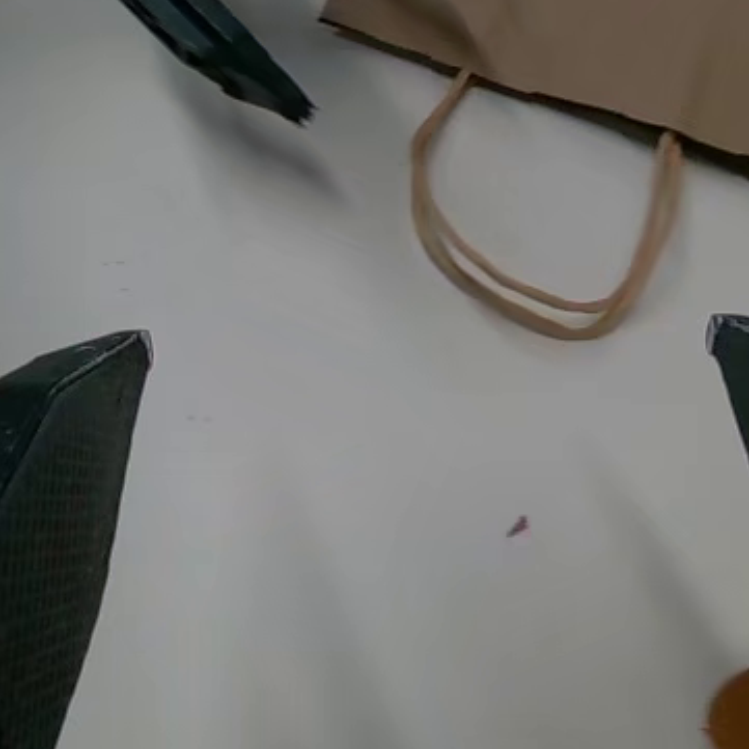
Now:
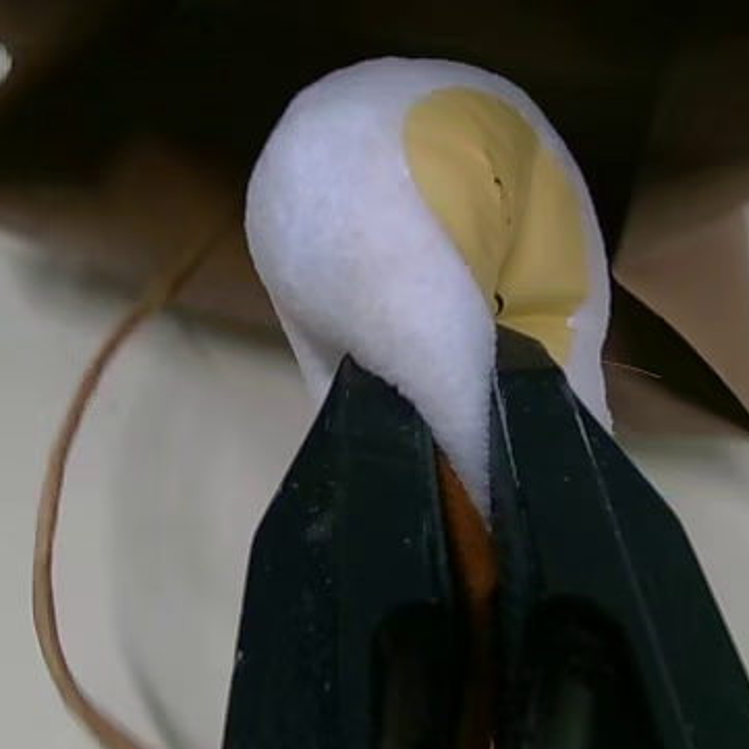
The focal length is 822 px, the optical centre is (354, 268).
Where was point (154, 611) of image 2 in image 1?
[348, 269]
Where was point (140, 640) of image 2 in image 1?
[338, 283]
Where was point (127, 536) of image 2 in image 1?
[332, 225]
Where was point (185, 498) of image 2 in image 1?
[372, 209]
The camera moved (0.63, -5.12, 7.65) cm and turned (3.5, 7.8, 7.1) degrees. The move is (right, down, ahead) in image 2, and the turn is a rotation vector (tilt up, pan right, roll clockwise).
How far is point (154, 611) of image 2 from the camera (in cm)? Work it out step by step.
Match in image 1: (348, 269)
Lens distortion: small
Corrected for the turn = (348, 269) rotated by (-3.5, -7.8, -7.1) degrees = (239, 327)
Shift in y = 327 − 611 = -284 px
Pixels from centre = 327 − 268 = 59 px
Depth = (focal length × move down − pixels from centre × move ahead) ÷ shift = (822 × (-5.12) − 59 × 7.65) ÷ (-284) = (-4208.64 − 451.35) ÷ (-284) = -4659.99 ÷ (-284) = 16.4 cm
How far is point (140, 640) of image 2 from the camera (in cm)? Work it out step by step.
Match in image 1: (338, 283)
Lens distortion: small
Corrected for the turn = (338, 283) rotated by (-3.5, -7.8, -7.1) degrees = (230, 343)
Shift in y = 343 − 640 = -297 px
Pixels from centre = 343 − 268 = 75 px
Depth = (focal length × move down − pixels from centre × move ahead) ÷ shift = (822 × (-5.12) − 75 × 7.65) ÷ (-297) = (-4208.64 − 573.75) ÷ (-297) = -4782.39 ÷ (-297) = 16.1 cm
